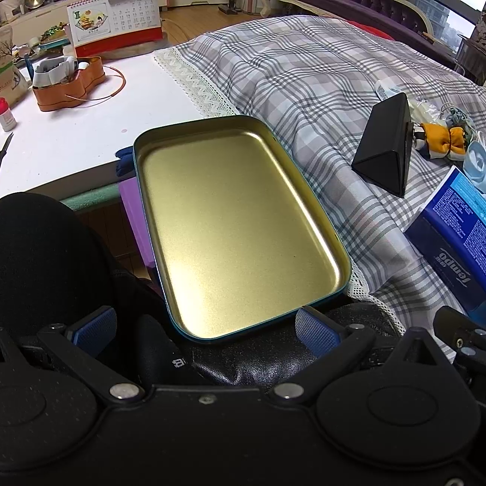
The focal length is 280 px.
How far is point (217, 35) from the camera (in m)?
0.525
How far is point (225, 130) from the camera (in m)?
0.405
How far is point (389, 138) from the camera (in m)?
0.250
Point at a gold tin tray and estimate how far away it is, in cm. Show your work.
Pixel: (245, 243)
Opposite edges: (152, 244), (313, 192)
Apparent size = sqrt((313 - 152)^2 + (244 - 192)^2) = 169 px
Real size ≈ 20.2 cm
Distance = focal length * real size / apparent size = 280 * 20.2 / 169 = 33.5 cm
